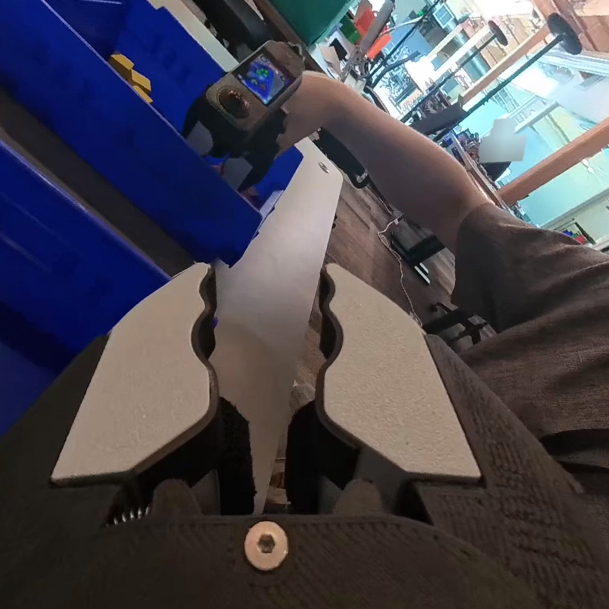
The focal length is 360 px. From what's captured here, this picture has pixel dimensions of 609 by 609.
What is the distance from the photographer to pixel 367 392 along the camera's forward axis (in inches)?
3.11

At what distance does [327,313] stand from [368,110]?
1.174 feet

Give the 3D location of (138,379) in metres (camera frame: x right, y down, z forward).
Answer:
(-0.037, 0.016, 0.077)

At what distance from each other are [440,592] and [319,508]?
0.967 feet

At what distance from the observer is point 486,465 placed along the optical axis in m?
0.067

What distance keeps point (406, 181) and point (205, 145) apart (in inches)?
9.32

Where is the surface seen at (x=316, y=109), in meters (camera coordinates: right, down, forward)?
(0.010, -0.195, 0.361)

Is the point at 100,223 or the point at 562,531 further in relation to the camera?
the point at 100,223

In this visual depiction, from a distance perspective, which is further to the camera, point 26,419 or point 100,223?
point 100,223

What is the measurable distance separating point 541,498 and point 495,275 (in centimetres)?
43.9

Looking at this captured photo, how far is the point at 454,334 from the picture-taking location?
3275 mm

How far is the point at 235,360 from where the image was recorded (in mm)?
359

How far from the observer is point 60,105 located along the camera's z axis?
0.305 metres

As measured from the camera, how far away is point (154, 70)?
44.9cm

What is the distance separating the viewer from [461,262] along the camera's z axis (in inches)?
18.89

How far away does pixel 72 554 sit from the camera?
47 mm

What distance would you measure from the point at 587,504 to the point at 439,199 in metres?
0.322

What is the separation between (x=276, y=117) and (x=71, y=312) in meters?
0.242

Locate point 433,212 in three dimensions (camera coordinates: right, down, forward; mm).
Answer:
(157, -116, 470)

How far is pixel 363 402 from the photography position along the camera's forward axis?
77 millimetres
